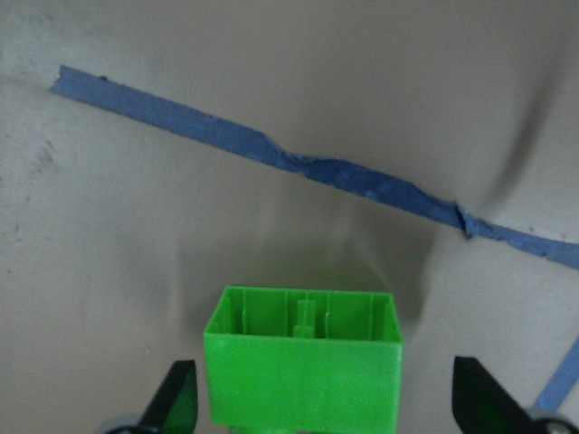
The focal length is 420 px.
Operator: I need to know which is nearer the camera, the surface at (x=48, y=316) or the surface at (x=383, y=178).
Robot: surface at (x=383, y=178)
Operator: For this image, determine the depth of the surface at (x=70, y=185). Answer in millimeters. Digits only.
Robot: 156
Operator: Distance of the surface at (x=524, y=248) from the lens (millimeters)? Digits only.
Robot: 148
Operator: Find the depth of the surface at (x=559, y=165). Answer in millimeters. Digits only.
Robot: 138
